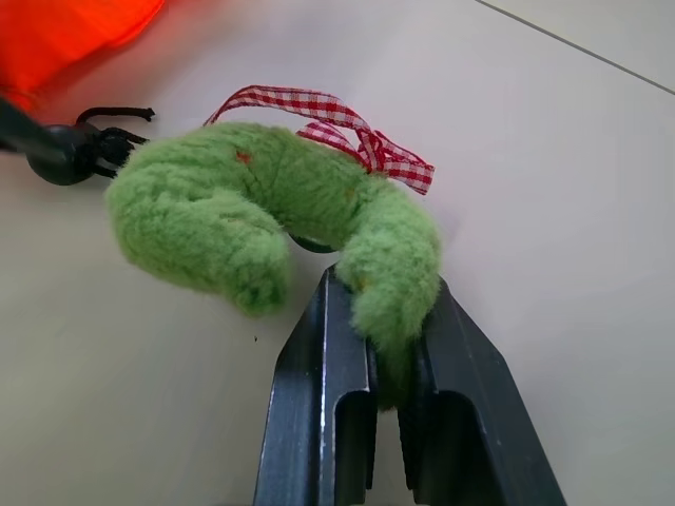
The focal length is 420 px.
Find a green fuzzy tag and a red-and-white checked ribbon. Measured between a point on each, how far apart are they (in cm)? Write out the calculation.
Green fuzzy tag: at (265, 226), depth ~ 7.5 cm
Red-and-white checked ribbon: at (371, 149), depth ~ 9.7 cm
Offset across the image ~ 2.9 cm
Depth offset = 9.7 - 7.5 = 2.2 cm
Straight-line distance = sqrt(offset across the image**2 + depth offset**2) = sqrt(2.9**2 + 2.2**2) = 3.6 cm
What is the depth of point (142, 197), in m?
0.072
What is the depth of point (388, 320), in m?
0.065
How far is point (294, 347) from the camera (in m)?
0.065
